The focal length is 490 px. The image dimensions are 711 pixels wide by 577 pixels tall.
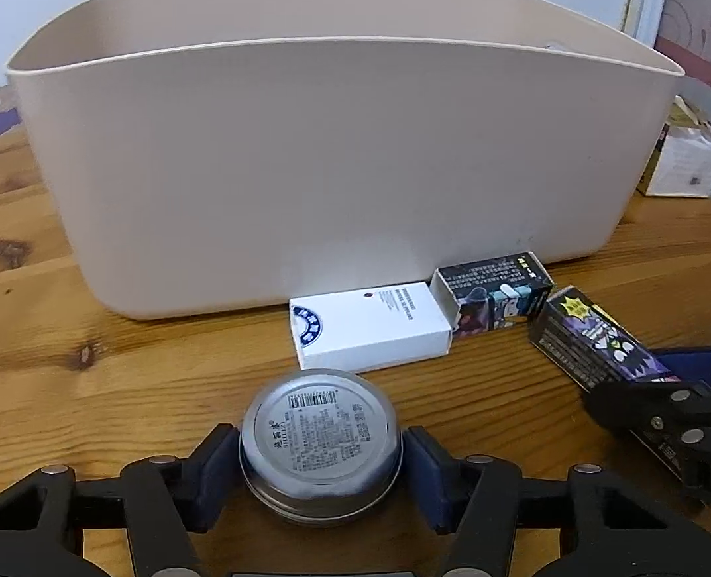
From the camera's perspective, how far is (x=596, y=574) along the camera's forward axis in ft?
0.185

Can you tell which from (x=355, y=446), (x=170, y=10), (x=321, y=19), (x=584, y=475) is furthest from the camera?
(x=321, y=19)

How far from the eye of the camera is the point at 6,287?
0.701 ft

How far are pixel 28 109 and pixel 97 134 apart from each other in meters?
0.027

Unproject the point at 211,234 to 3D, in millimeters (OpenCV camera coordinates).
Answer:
(-50, -19, 167)

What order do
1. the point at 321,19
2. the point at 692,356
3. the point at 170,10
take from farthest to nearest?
the point at 321,19
the point at 170,10
the point at 692,356

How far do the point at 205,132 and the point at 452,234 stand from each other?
0.347 ft

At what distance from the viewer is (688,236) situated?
0.298 metres

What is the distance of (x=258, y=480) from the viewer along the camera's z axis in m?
0.132

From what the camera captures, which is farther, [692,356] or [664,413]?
[692,356]

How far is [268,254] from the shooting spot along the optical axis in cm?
18.0

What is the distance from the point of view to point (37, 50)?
0.161 metres

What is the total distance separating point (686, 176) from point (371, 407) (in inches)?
13.49

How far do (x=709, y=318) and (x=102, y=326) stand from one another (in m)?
0.321

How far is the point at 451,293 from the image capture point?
19.5cm

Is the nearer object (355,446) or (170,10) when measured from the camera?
(355,446)

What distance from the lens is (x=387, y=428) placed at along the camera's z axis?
14.1 cm

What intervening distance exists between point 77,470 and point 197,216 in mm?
101

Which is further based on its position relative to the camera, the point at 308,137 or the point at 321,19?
the point at 321,19

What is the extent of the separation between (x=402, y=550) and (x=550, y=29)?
12.44 inches

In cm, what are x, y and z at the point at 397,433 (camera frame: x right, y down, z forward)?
(1.3, 4.2, 14.1)

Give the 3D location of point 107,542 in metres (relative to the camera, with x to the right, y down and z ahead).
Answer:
(-0.078, 0.080, 0.127)

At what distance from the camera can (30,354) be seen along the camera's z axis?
0.604ft
